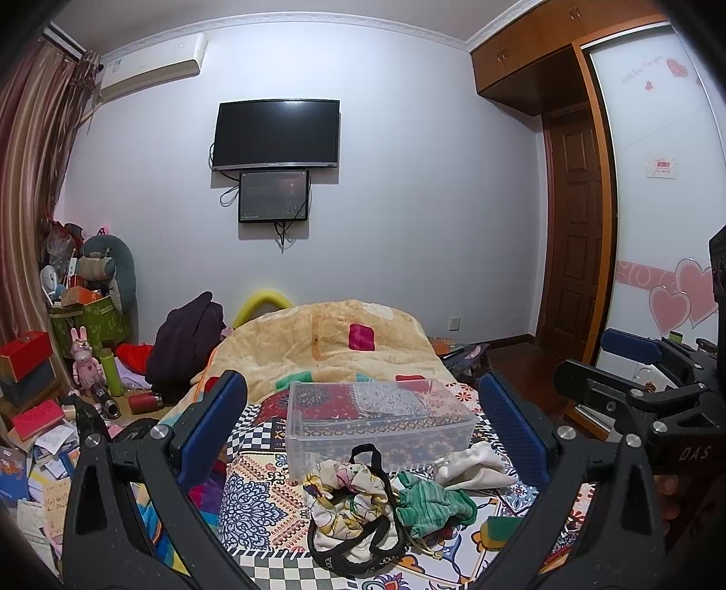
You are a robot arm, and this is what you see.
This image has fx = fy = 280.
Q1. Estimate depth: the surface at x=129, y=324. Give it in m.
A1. Approx. 1.330 m.

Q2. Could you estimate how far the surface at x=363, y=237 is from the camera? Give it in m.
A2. Approx. 1.644 m.

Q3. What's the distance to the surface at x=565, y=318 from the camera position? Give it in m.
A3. Approx. 1.756 m.

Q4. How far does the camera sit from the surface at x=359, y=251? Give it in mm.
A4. Approx. 1657 mm.

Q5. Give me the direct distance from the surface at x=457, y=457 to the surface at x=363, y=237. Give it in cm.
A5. Approx. 146.4 cm.

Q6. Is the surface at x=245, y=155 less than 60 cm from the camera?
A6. No.

